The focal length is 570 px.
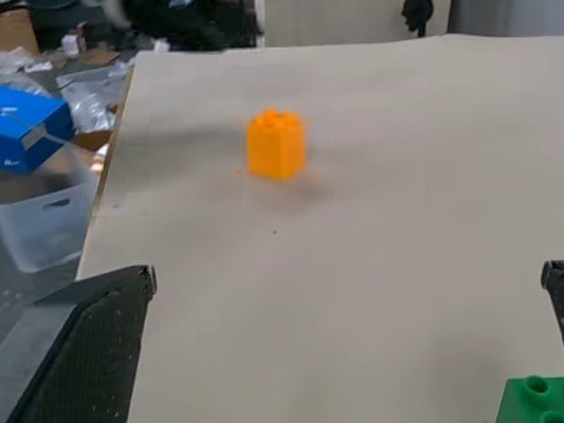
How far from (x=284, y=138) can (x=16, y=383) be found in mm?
344

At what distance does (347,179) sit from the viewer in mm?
422

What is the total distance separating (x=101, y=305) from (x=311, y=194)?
1.065 feet

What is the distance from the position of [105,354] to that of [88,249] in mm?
277

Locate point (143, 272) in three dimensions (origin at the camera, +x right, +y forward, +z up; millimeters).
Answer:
(-22, 93, -10)

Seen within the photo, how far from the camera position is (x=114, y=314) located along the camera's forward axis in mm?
84

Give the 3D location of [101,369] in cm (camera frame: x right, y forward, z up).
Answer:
(-2.5, 7.9, -2.2)

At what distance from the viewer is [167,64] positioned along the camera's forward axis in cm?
69.3

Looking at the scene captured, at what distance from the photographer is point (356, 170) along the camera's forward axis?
434mm

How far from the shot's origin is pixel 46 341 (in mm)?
69

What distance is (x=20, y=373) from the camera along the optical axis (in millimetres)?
64

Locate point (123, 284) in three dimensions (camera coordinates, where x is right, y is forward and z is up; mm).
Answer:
(-24, 87, -11)

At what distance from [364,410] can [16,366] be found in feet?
0.614

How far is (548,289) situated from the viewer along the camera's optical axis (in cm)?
10.1

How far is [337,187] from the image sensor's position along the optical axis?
0.408m

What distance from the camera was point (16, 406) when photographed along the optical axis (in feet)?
0.196

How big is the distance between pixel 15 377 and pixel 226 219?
1.022 feet
